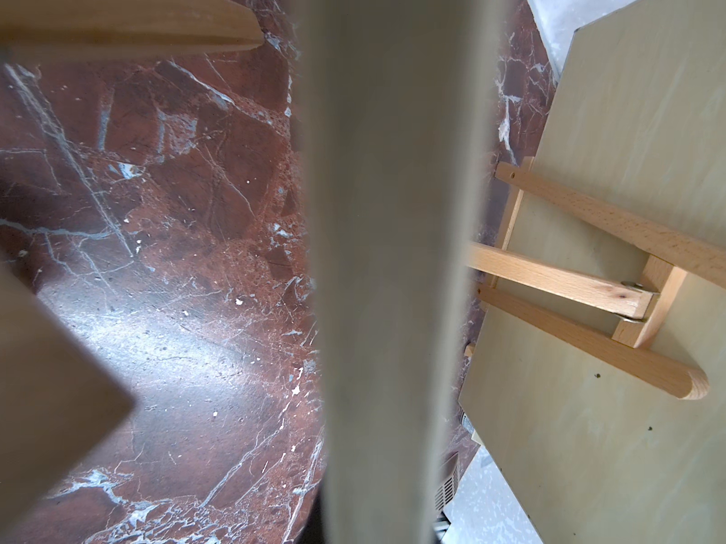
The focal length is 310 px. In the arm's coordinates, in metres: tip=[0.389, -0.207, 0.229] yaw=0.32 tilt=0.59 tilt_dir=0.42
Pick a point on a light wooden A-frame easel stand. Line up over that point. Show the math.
Light wooden A-frame easel stand: at (682, 255)
Spot straight below the gripper: (225, 245)
Error right in the picture ≈ 0.225 m
Error up in the picture ≈ 0.016 m, ignoring height (the point only appears below the landing spot because of the viewpoint)
Picture right, in the arm's axes = (cos(yaw), sin(yaw)) = (cos(0.32), sin(0.32)) = (0.949, 0.315)
Picture up, in the arm's axes = (-sin(yaw), cos(yaw)) = (-0.315, 0.949)
Move = error right · picture right + error up · picture up = 0.225 · (0.949, 0.315) + 0.016 · (-0.315, 0.949) = (0.208, 0.086) m
Target = tip + move = (0.389, -0.207) + (0.208, 0.086) = (0.597, -0.121) m
Length of the move = √(0.208² + 0.086²) = 0.225 m
Lined up to begin with (within 0.02 m)? 0.225 ≥ 0.02, so no
